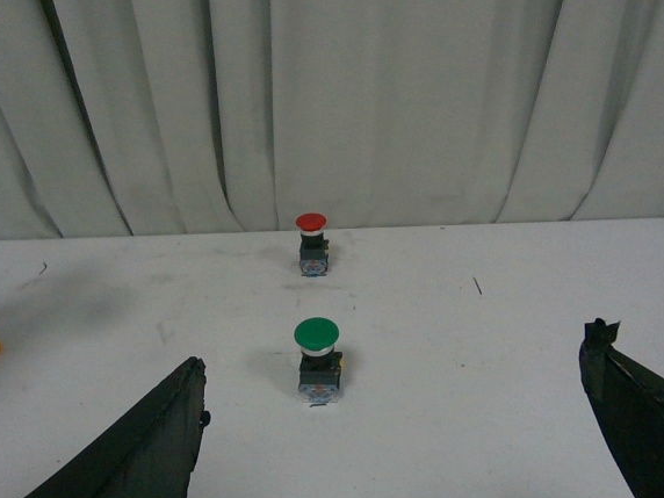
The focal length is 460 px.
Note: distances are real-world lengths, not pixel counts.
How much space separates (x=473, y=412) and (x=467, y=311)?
0.148 meters

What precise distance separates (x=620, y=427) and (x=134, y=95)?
0.626m

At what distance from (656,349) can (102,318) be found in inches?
24.05

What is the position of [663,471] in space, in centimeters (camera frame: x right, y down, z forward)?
(5.8, 3.9, 7.8)

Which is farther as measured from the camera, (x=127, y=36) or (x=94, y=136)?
(x=94, y=136)

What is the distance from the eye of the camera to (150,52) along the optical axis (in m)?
0.544

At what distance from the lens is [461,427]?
0.391m

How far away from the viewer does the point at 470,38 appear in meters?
0.543

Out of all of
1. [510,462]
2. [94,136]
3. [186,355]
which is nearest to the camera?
[510,462]

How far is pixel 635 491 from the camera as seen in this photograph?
8.8 cm

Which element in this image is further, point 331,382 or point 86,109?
point 86,109

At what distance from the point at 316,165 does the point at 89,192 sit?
33.1cm

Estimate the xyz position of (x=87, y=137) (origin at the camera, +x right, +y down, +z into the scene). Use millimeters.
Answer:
(-330, -151, 628)

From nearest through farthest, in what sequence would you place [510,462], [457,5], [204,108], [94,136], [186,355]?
[510,462] → [186,355] → [457,5] → [204,108] → [94,136]

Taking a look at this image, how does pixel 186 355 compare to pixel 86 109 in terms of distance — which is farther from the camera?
pixel 86 109

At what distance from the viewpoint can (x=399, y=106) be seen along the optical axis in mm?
592

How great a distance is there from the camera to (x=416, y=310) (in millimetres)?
534

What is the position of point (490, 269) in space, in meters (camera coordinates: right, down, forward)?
(0.209, 0.028, 0.604)

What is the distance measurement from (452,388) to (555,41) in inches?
16.40

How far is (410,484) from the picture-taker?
34.9 cm

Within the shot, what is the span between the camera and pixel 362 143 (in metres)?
0.623

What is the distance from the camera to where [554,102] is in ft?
1.904

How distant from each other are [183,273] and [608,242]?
599mm
